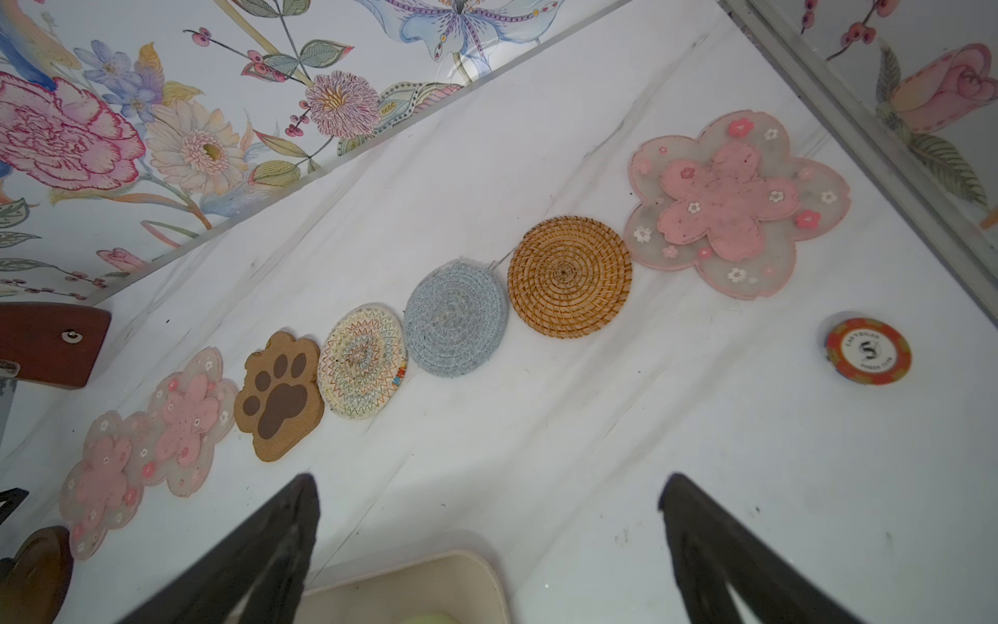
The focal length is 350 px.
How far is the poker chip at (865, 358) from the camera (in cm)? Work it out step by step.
True span ≈ 4.2 cm
Edges: (856, 382), (880, 320)
Span in the image = √((880 − 856)² + (382 − 320)²) = 66 px
Depth = focal length × true span / span in the image = 350 × 4.2 / 66 = 22.3 cm
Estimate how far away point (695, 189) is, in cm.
29.5
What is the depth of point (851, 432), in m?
0.220
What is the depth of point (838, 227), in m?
0.254
